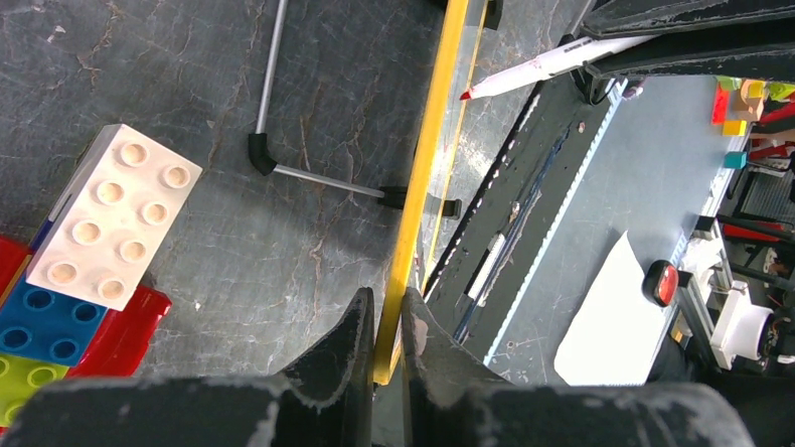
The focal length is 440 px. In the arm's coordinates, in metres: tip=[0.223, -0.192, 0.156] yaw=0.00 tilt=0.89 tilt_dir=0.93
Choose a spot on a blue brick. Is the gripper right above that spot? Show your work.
Blue brick: pixel (46, 322)
Where the gripper would land: (244, 234)
Offset right in the image ~ -0.097 m
Offset up in the image ~ -0.013 m
Image right, in the arm's axes = (cos(yaw), sin(yaw)) = (cos(0.00), sin(0.00)) = (1.000, 0.000)
Image up, in the arm's axes = (-sin(yaw), cos(yaw)) = (0.000, 1.000)
Move = offset right * image right + offset up * image up = -0.097 * (1.000, 0.000) + (-0.013) * (0.000, 1.000) = (-0.097, -0.013) m
Goal = tip + move = (0.223, -0.192) + (-0.097, -0.013) = (0.126, -0.205) m
Length of the move = sqrt((-0.097)**2 + (-0.013)**2) = 0.098 m
Lined up (within 0.02 m)? 0.098 >= 0.02, so no
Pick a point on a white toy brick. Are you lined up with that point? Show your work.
White toy brick: pixel (121, 201)
Where the gripper would land: (244, 234)
Offset right in the image ~ -0.069 m
Offset up in the image ~ 0.032 m
Image right, in the arm's axes = (cos(yaw), sin(yaw)) = (cos(0.00), sin(0.00)) = (1.000, 0.000)
Image up, in the arm's axes = (-sin(yaw), cos(yaw)) = (0.000, 1.000)
Move = offset right * image right + offset up * image up = -0.069 * (1.000, 0.000) + 0.032 * (0.000, 1.000) = (-0.069, 0.032) m
Goal = tip + move = (0.223, -0.192) + (-0.069, 0.032) = (0.154, -0.160) m
Length of the move = sqrt((-0.069)**2 + 0.032**2) = 0.076 m
Lined up (within 0.02 m)? 0.076 >= 0.02, so no
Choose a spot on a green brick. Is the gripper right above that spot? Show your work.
Green brick: pixel (2, 378)
Where the gripper would land: (244, 234)
Offset right in the image ~ -0.114 m
Offset up in the image ~ -0.035 m
Image right, in the arm's axes = (cos(yaw), sin(yaw)) = (cos(0.00), sin(0.00)) = (1.000, 0.000)
Image up, in the arm's axes = (-sin(yaw), cos(yaw)) = (0.000, 1.000)
Move = offset right * image right + offset up * image up = -0.114 * (1.000, 0.000) + (-0.035) * (0.000, 1.000) = (-0.114, -0.035) m
Goal = tip + move = (0.223, -0.192) + (-0.114, -0.035) = (0.109, -0.227) m
Length of the move = sqrt((-0.114)**2 + (-0.035)**2) = 0.119 m
Lined up (within 0.02 m)? 0.119 >= 0.02, so no
